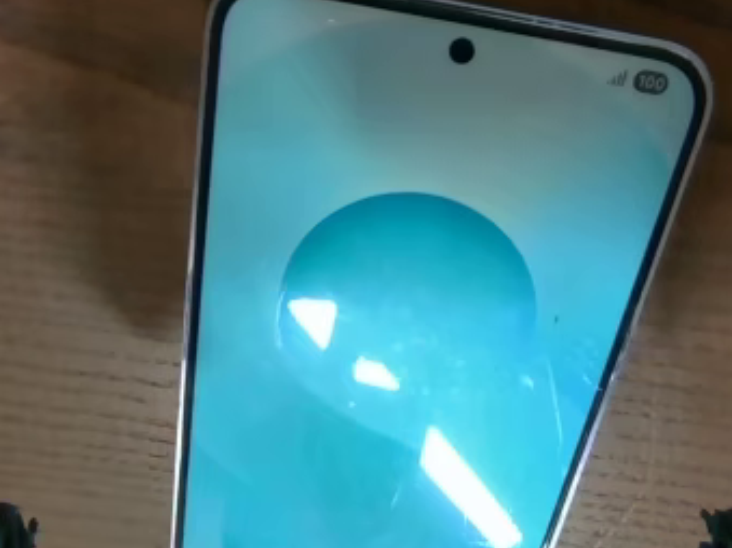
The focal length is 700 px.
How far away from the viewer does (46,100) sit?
10.8 centimetres

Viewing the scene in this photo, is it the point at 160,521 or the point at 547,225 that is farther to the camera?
the point at 160,521

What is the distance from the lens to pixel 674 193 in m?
0.103

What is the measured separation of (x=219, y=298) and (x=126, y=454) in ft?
0.141

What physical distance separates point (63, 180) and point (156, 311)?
0.026m

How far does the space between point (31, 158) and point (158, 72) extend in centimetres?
2.6

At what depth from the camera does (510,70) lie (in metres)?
0.098

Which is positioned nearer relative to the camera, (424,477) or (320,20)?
(320,20)

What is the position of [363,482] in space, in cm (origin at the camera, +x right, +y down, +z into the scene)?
(0.0, 3.7, 12.3)

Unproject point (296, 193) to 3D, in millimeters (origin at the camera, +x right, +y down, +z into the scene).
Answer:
(-10, -12, 105)

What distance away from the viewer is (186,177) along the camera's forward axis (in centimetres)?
11.2

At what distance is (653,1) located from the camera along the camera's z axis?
99 mm

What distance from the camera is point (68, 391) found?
0.421 feet

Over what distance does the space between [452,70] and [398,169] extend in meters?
0.016

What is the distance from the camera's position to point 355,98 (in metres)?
0.100

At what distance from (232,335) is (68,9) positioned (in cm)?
5.5

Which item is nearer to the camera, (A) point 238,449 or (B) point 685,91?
(B) point 685,91

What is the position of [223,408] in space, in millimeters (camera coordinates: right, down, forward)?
(-25, 23, 120)

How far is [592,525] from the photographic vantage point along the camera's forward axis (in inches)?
5.28

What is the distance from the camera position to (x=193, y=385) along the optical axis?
119 millimetres
